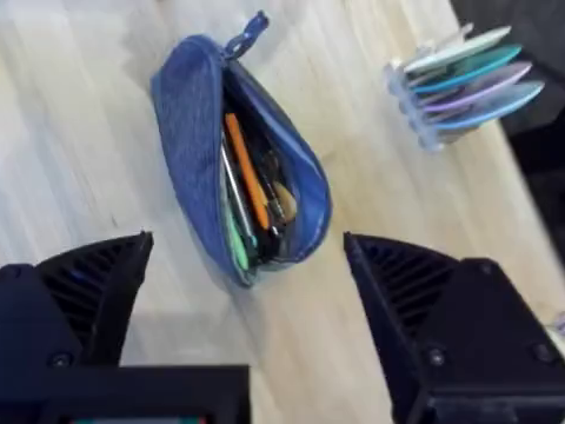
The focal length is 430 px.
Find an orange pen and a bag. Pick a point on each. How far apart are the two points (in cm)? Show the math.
Orange pen: pixel (258, 198), depth ≈ 40.9 cm
Bag: pixel (245, 170), depth ≈ 40.8 cm
Gap across the image ≈ 2.9 cm
Depth gap = 40.9 − 40.8 = 0.1 cm
Distance = √(gap across the image² + depth gap²) = √(2.9² + 0.1²) = 2.9 cm
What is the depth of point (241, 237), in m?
0.409
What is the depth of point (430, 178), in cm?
54.1
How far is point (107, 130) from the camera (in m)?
0.408
